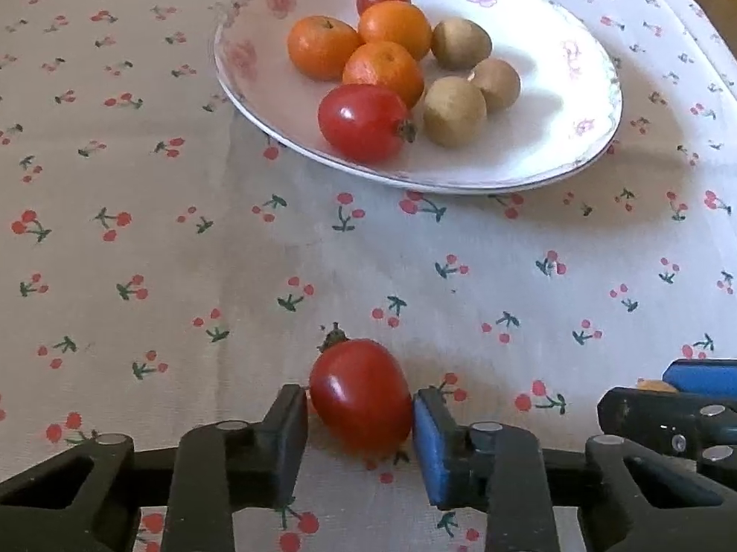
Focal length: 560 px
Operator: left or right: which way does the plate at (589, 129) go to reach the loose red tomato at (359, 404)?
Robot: Left
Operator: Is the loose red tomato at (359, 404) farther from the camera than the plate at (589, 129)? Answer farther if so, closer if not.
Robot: Closer
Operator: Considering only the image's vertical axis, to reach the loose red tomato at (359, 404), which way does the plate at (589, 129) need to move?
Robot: Down
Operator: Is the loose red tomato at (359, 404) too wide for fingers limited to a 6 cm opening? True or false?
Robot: False
